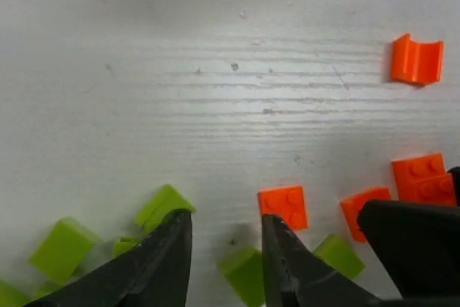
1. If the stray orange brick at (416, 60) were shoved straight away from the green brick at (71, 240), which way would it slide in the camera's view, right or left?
Right
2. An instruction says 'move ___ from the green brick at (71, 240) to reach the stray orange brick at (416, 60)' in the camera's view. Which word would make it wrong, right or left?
Left
